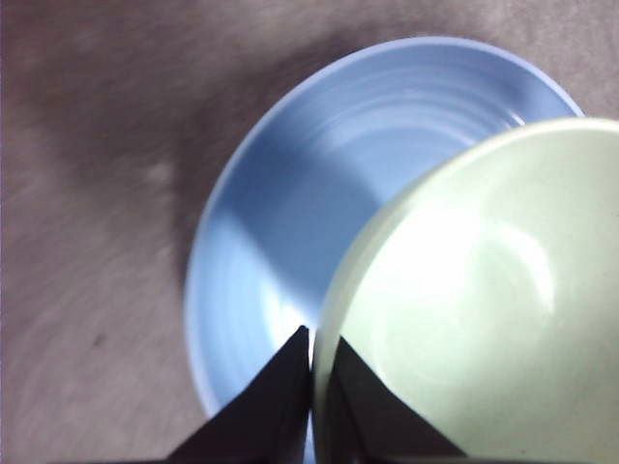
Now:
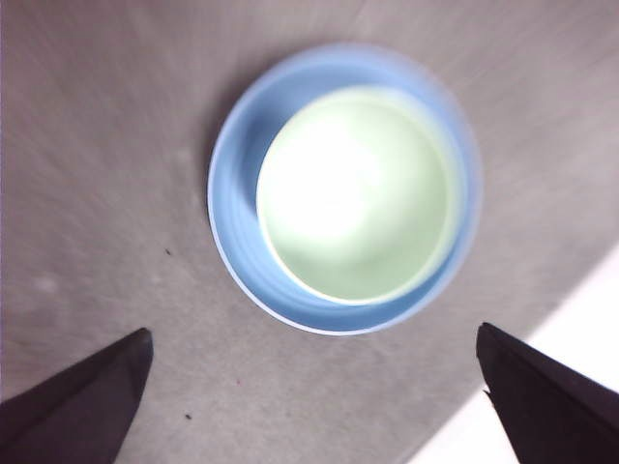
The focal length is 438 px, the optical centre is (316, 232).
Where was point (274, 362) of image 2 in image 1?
out of view
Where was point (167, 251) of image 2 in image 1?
[98, 339]
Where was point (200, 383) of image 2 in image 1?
out of view
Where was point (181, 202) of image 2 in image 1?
[137, 256]
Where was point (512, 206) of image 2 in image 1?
out of view
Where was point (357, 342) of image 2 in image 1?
out of view
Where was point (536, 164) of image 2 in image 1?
out of view
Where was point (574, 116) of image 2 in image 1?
out of view
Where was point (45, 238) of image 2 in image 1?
out of view
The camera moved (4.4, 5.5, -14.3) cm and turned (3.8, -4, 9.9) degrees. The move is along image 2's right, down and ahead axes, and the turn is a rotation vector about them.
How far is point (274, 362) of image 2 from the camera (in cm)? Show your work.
In image 1: out of view, so can't triangulate
Estimated depth ~ 34.5 cm
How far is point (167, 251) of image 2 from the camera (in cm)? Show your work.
In image 1: (98, 339)
Lens distortion: small
Without the rotation = (98, 339) rotated by (-3.8, 4, -9.9) degrees = (154, 400)
Disparity in y = 400 - 251 = 149 px
Pixels from centre = 400 - 232 = 168 px
Depth = (focal length * move down - pixels from centre * move ahead) / disparity = (438 * 5.5 - 168 * (-14.3)) / 149 = (2409 - (-2402.4)) / 149 = 4811.4 / 149 = 32.3 cm
